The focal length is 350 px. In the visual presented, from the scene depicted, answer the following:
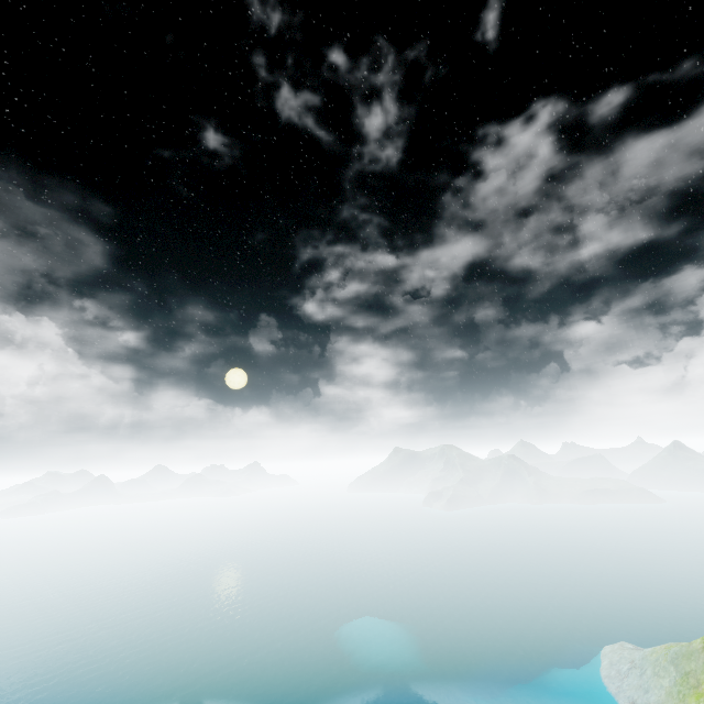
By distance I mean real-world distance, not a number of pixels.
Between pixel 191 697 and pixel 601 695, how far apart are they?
82168mm

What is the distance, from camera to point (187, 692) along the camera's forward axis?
79.9 metres

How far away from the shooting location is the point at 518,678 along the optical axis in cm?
7256

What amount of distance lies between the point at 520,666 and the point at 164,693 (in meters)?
78.8

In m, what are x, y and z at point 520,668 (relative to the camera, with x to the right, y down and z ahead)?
(36.49, 68.34, 76.06)

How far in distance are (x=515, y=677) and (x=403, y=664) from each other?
23.1 meters

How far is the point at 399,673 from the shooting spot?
75750 millimetres

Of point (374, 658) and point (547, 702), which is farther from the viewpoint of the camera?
point (374, 658)

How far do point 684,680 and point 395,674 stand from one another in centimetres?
5077

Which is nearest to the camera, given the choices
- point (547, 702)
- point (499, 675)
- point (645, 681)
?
point (645, 681)

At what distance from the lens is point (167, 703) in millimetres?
73688

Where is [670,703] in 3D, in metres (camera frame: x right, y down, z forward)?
(47.04, 51.92, 52.00)

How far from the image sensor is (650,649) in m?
60.9

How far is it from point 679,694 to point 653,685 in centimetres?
437

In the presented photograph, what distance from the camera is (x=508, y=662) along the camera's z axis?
262ft

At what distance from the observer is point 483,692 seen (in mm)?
69000

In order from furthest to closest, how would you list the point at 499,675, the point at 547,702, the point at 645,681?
the point at 499,675, the point at 547,702, the point at 645,681

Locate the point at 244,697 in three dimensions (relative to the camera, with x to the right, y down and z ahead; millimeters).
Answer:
(-24356, 78564, 79938)

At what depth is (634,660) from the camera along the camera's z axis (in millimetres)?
62031

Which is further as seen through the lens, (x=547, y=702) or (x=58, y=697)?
(x=58, y=697)

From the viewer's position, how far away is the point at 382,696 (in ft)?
237

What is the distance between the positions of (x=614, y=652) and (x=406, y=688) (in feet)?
135
